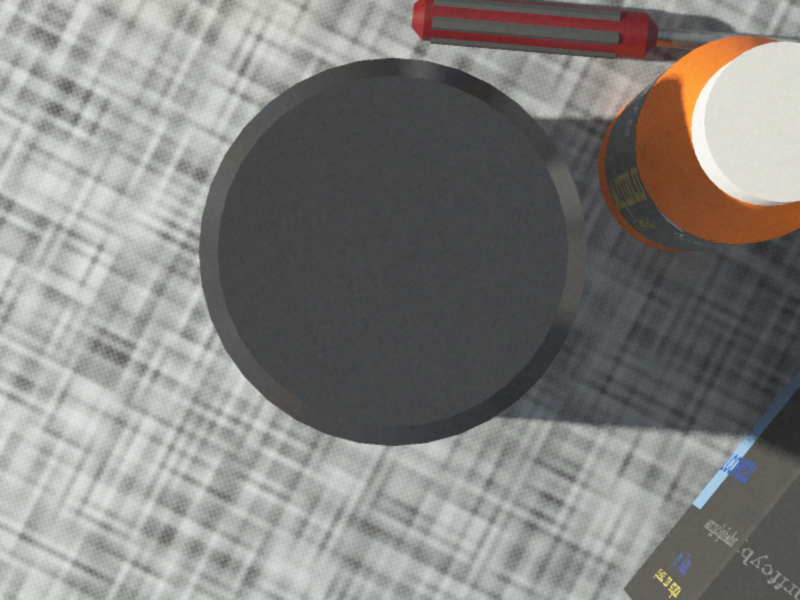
**How far from the camera would you say the bottle at (709, 149) is? Tell me briefly.**
12.1 inches.

**what's the real distance the screwdriver at (553, 28) to the can at (392, 251)
Tell me briefly.**
That's roughly 4.7 inches.

**Which is closest to the camera between the can at (392, 251) and the screwdriver at (553, 28)? Tell me briefly.**
The can is nearer the lens.

**How far is the spot at (339, 255) from me, looking through this camera? Tell me briefly.**
That's 12.2 inches.

**Need depth of the spot at (443, 533) from the camera. Tell me briefly.**
Somewhere near 16.5 inches.

**How far is the spot at (21, 516) from where the picture was taken? Tell me briefly.**
16.5 inches or so.

